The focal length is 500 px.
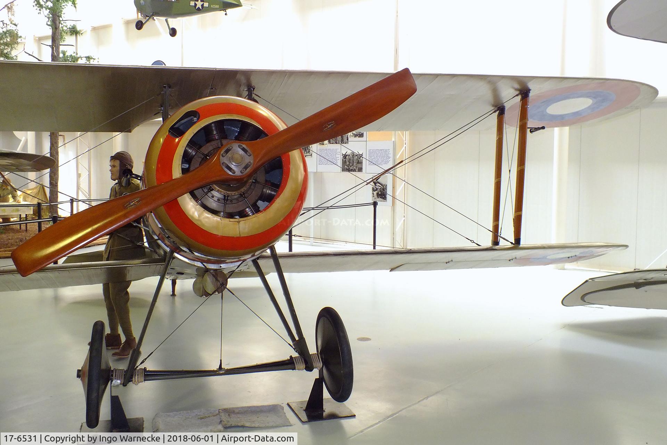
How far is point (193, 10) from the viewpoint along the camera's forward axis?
37.4 ft

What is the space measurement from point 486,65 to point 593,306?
5.32 meters

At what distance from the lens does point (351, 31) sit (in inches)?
436

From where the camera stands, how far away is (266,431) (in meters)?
2.75

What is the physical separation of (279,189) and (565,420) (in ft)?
7.10

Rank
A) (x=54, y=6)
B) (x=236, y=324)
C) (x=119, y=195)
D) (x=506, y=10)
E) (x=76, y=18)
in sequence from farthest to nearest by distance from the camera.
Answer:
(x=76, y=18) → (x=54, y=6) → (x=506, y=10) → (x=236, y=324) → (x=119, y=195)

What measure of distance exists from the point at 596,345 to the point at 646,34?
2728mm

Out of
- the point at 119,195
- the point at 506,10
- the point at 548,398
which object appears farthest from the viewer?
the point at 506,10

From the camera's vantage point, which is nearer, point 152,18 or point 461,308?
point 461,308

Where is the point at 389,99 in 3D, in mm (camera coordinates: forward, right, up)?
(2277, 257, 564)

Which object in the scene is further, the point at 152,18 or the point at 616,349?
the point at 152,18

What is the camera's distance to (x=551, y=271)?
8531 millimetres

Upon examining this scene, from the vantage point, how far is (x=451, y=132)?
4.25 meters

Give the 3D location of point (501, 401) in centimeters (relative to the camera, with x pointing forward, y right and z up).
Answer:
(318, 107, -114)

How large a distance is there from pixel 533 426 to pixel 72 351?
11.8 feet

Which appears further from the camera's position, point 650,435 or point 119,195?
point 119,195

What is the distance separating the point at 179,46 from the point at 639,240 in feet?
40.6

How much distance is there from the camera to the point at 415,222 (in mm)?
10547

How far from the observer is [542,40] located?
8.86 meters

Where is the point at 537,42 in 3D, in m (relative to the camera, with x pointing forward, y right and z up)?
(8.91, 3.66, 3.22)

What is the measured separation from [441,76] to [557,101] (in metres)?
1.35

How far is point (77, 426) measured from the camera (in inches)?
110

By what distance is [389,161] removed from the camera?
10.4 meters
